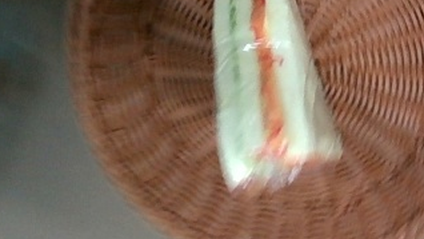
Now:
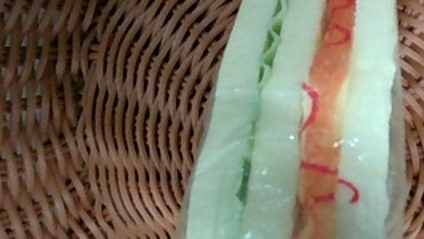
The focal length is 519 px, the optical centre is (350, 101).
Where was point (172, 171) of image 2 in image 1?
[210, 102]
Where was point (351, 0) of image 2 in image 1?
out of view
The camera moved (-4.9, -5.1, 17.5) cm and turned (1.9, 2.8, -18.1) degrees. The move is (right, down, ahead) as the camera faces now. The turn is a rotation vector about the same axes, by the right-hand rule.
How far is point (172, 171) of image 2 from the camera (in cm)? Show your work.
Match in image 1: (210, 102)
Lens distortion: small
Corrected for the turn = (210, 102) rotated by (-1.9, -2.8, 18.1) degrees = (187, 71)
Disparity in y = 71 - 171 = -100 px
Pixels from centre = 71 - 101 = -30 px
Depth = (focal length * move down - pixels from centre * move ahead) / disparity = (519 * (-5.1) - (-30) * 17.5) / (-100) = (-2646.9 - (-525)) / (-100) = -2121.9 / (-100) = 21.2 cm
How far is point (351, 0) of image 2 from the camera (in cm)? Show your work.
Match in image 1: out of view, so can't triangulate
Depth by eye ≈ 15.2 cm
